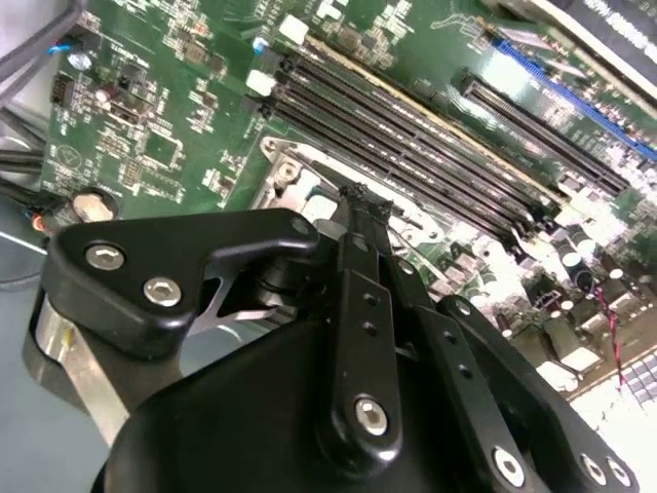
point (407, 347) distance from viewpoint (cm)	10
point (102, 75) distance from lens (cm)	18
depth of point (70, 100) (cm)	18
camera depth of point (142, 201) (cm)	21
depth to point (275, 35) (cm)	16
excess range of point (585, 157) relative to point (194, 296) (cm)	10
